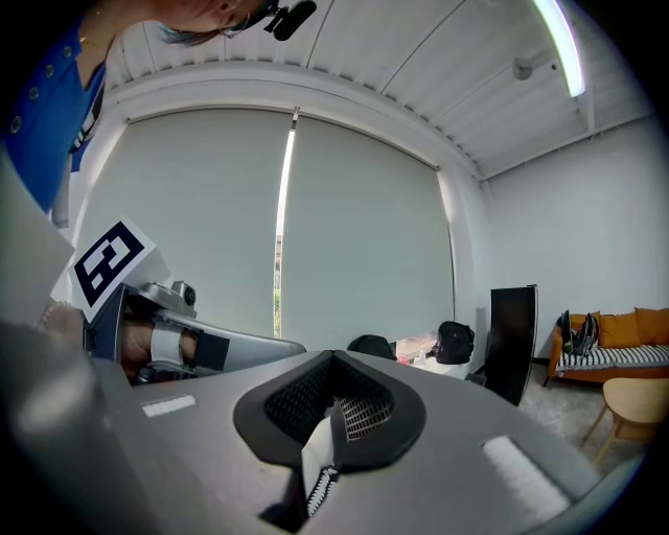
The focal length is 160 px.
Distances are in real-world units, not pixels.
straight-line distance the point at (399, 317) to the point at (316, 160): 1358 mm
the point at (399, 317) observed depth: 1170 mm
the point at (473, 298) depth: 1316 mm
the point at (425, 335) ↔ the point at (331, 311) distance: 1019 mm
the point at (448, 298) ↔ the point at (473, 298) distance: 255 mm
